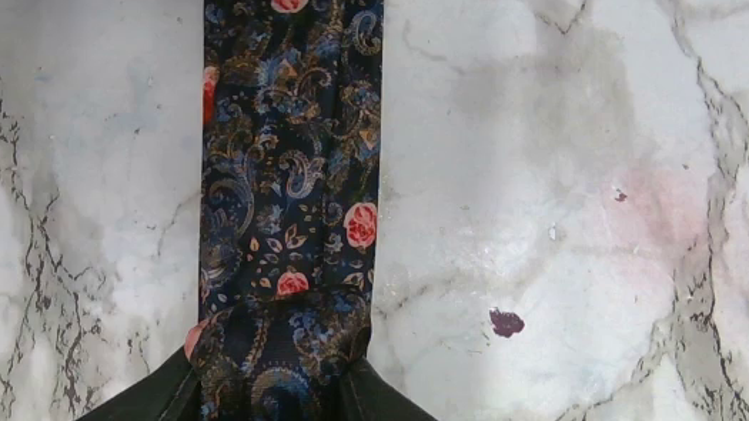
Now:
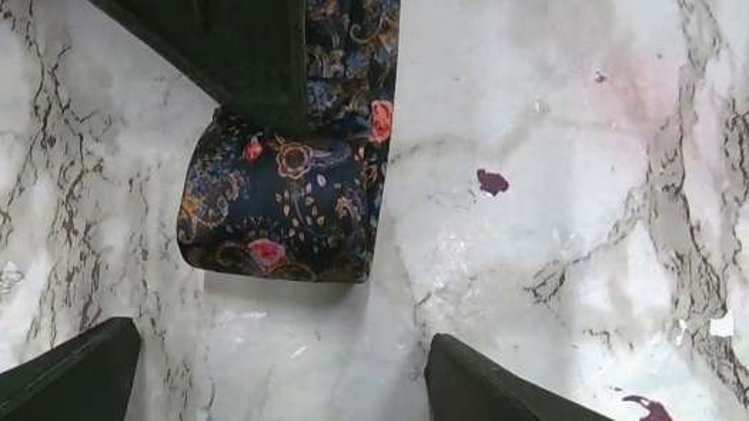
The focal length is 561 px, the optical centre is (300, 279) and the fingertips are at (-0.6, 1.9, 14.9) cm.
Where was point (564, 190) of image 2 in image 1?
[583, 326]
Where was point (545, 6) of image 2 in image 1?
[559, 117]
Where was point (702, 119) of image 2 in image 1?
[733, 236]
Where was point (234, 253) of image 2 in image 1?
out of view
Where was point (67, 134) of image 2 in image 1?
[62, 294]
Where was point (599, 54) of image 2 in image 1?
[619, 169]
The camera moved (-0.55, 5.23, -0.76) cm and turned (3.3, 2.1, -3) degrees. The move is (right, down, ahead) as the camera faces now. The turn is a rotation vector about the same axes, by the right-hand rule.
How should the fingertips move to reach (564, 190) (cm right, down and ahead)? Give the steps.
Same point in image 1: (583, 326)
Lens distortion: small
Corrected for the turn = (583, 326) rotated by (-3.3, -2.1, 3) degrees = (556, 372)
Parallax in y = 372 - 190 = 182 px
Pixels from centre = 372 - 279 = 93 px
Depth = (focal length × move down - pixels from centre × move ahead) / parallax = (561 × 5.23 - 93 × (-0.76)) / 182 = (2934.03 - (-70.68)) / 182 = 3004.71 / 182 = 16.5 cm
Right of the camera = (x - centre x) × depth / focal length = (564 - 300) × 16.5 / 561 = 7.8 cm
Down from the camera = (y - centre y) × depth / focal length = (190 - 279) × 16.5 / 561 = -2.6 cm
Offset = (right, down, depth) - fingertips = (7.8, -2.6, 16.5) - (-0.6, 1.9, 14.9) = (8.4, -4.5, 1.6) cm
Between the fingers? no
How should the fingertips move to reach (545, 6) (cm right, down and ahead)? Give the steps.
Same point in image 1: (559, 117)
Lens distortion: small
Corrected for the turn = (559, 117) rotated by (-3.3, -2.1, 3) degrees = (538, 167)
Parallax in y = 167 - 6 = 161 px
Pixels from centre = 167 - 279 = -112 px
Depth = (focal length × move down - pixels from centre × move ahead) / parallax = (561 × 5.23 - (-112) × (-0.76)) / 161 = (2934.03 - 85.12) / 161 = 2848.91 / 161 = 17.7 cm
Right of the camera ≈ 7.8 cm
Down from the camera ≈ -8.7 cm
Offset = (right, down, depth) - fingertips = (7.8, -8.7, 17.7) - (-0.6, 1.9, 14.9) = (8.4, -10.6, 2.8) cm
Between the fingers? no
